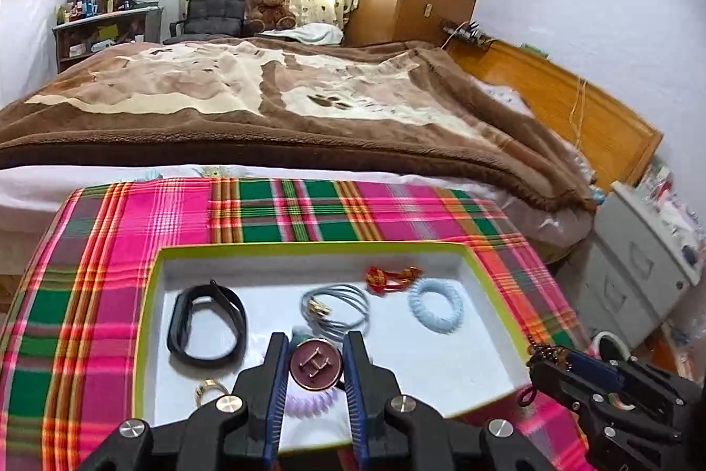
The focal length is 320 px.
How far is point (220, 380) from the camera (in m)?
0.196
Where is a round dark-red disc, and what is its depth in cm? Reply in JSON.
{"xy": [317, 365], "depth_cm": 11.2}
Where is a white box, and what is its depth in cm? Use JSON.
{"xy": [151, 296], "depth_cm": 20.6}
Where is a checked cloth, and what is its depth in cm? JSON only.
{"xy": [82, 317], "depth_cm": 20.4}
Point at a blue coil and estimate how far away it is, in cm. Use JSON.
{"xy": [435, 304], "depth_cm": 27.3}
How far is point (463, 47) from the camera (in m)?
1.532
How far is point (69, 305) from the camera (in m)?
0.207
